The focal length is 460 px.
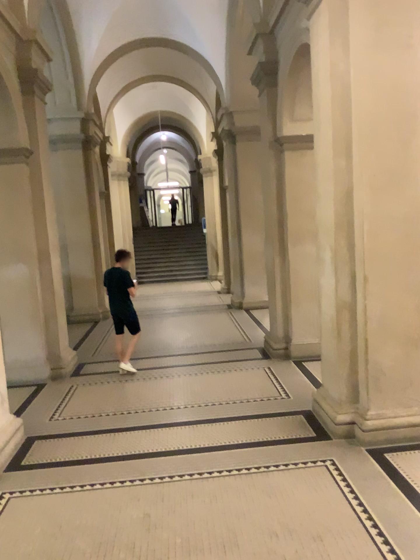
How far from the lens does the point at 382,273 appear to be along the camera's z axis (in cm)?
406

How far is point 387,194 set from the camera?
397 centimetres

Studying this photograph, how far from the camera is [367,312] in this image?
13.8ft

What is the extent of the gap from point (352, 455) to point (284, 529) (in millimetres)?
1168

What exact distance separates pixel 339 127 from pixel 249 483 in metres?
3.08

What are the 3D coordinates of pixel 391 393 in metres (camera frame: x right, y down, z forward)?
(1.62, 1.03, 4.15)

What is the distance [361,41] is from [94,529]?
4.26 m

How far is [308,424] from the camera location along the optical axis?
14.9 feet

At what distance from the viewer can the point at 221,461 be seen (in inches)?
157

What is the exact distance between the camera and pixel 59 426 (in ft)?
15.8

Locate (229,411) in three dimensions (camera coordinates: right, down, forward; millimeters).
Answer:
(200, 1415, 4934)

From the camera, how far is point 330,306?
442cm

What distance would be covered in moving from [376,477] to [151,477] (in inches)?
70.5

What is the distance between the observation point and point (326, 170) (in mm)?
4309

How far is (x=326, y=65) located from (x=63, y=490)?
13.8 ft

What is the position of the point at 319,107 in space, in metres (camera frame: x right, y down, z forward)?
(0.99, -1.56, 4.23)

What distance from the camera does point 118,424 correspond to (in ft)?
15.8

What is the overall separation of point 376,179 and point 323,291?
1.16 metres
